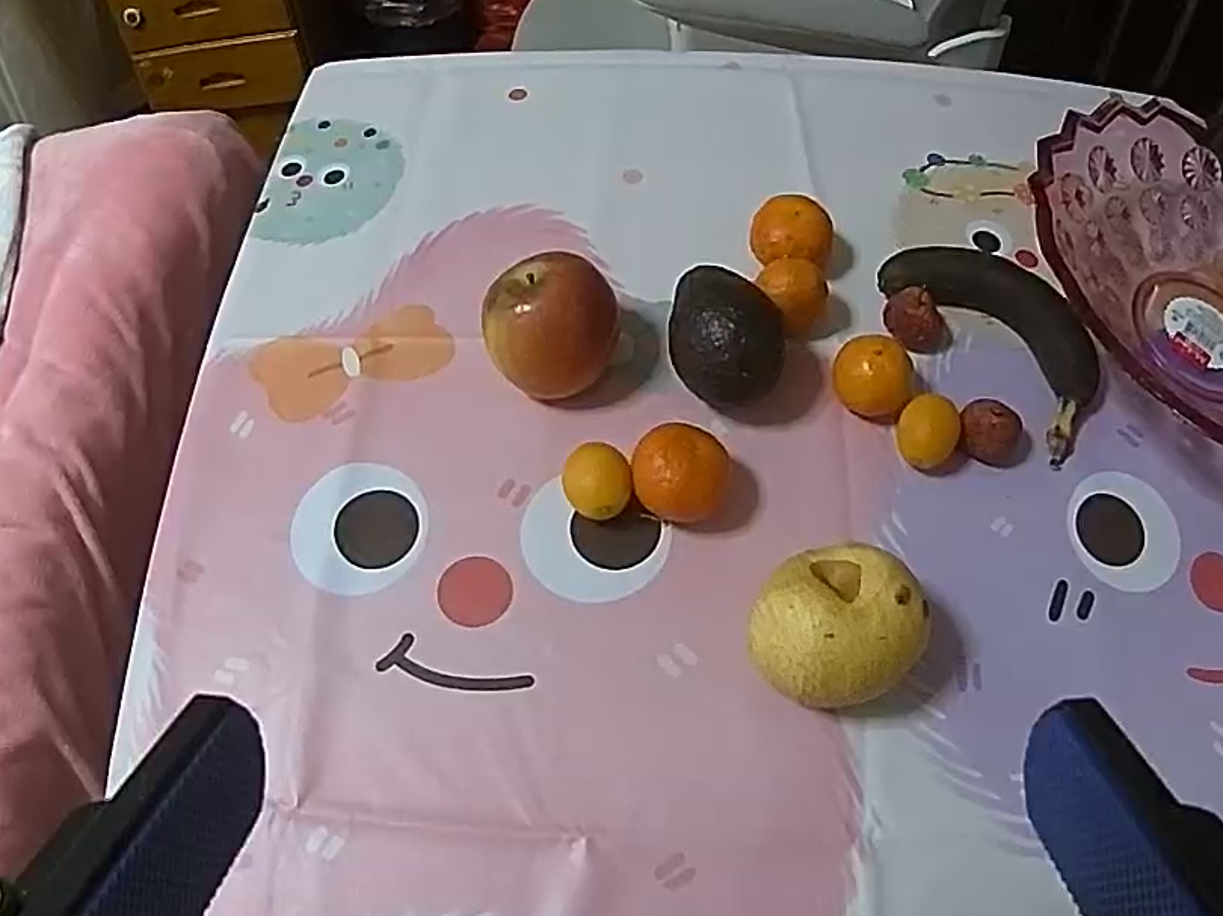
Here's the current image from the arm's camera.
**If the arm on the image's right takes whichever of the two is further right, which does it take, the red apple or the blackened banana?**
the blackened banana

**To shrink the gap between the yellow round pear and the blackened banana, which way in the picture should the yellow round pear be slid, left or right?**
right

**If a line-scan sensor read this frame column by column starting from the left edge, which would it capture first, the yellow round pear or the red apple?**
the red apple

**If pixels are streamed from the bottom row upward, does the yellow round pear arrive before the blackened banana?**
yes

